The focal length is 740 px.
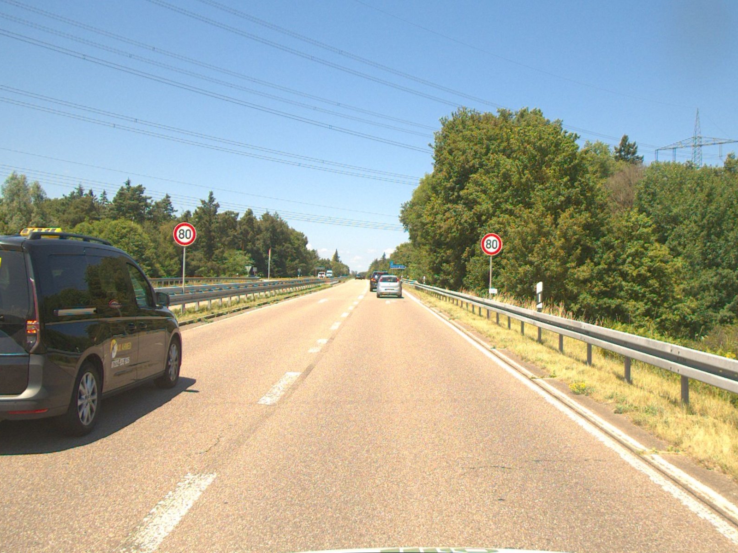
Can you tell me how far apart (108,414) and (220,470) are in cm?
273

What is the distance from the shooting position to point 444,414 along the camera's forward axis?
8.21m

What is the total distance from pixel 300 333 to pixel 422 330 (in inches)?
138

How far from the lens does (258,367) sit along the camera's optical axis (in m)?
12.5

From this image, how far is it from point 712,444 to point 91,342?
226 inches

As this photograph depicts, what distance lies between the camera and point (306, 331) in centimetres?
2011

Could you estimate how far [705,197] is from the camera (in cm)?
5445

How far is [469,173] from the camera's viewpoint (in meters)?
52.6

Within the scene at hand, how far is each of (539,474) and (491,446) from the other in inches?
37.5

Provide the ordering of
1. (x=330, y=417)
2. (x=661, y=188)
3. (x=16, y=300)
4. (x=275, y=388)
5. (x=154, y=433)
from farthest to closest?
(x=661, y=188) → (x=275, y=388) → (x=330, y=417) → (x=154, y=433) → (x=16, y=300)

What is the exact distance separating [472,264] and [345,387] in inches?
1398

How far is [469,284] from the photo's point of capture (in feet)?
146

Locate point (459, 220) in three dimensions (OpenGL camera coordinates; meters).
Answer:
(6.07, 3.62, -49.75)

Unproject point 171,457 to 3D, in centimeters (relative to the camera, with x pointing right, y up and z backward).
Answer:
(-165, -144, -630)

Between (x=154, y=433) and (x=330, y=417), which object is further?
(x=330, y=417)

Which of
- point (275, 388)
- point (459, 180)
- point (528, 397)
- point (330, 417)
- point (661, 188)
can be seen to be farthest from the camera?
point (661, 188)

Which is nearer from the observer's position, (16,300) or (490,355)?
(16,300)

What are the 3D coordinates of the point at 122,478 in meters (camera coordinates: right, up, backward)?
(-1.86, -1.46, -5.73)

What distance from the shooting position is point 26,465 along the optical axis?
234 inches

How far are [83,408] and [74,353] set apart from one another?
0.54m

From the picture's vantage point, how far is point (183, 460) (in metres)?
6.21

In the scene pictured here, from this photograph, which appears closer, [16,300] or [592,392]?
[16,300]

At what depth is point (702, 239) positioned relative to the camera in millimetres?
49227
